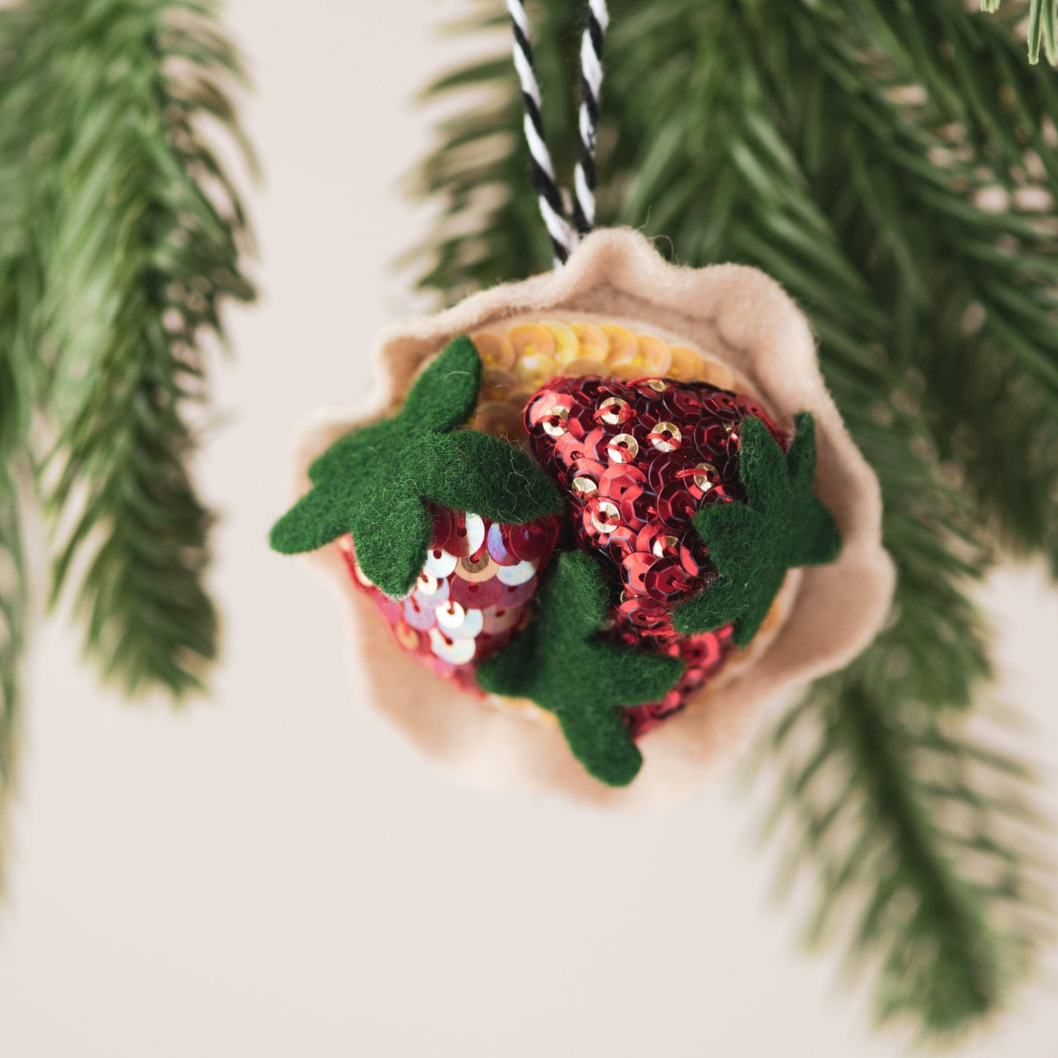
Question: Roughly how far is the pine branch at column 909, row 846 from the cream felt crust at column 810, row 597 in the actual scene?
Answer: 71 millimeters

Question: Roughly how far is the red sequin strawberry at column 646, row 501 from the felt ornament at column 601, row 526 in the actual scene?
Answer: 6 millimeters

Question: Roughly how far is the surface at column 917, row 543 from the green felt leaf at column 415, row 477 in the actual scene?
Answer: 87 millimeters

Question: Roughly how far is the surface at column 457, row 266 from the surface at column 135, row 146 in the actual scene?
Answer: 51 millimeters

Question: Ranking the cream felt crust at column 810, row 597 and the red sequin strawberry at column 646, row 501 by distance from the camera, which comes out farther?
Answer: the cream felt crust

